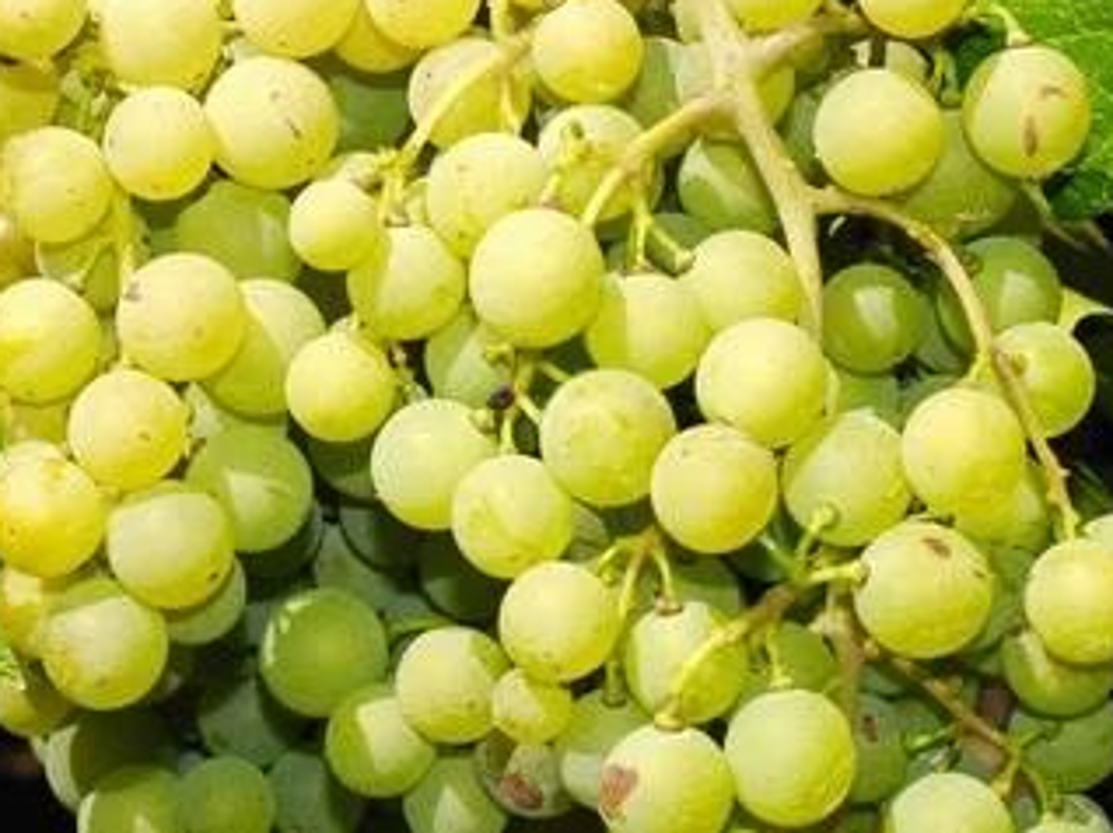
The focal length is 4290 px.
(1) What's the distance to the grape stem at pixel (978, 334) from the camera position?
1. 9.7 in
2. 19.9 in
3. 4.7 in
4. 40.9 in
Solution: 2. 19.9 in
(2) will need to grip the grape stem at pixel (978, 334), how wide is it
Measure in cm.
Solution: 0.3 cm
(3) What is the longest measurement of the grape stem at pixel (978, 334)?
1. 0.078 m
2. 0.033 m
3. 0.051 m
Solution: 3. 0.051 m
